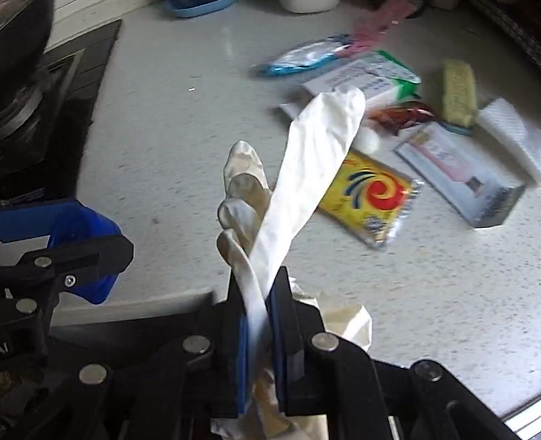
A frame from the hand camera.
Weighing the point at (177, 57) against the point at (380, 113) for camera distance, the nearer is the point at (380, 113).
From the lens, the point at (289, 71) is about 0.325 m away.
The z-distance from the camera to the point at (524, 193) is 0.235 m.
Taking depth into account, the point at (177, 57) and the point at (152, 66) are 0.036 m apart.
Between the point at (152, 66) and the point at (342, 245), the one closer to the camera is the point at (342, 245).
The picture puts the point at (383, 189) at a depth of 0.251 m.
The point at (289, 71) lies at a distance from the point at (342, 245) of about 0.195 m.
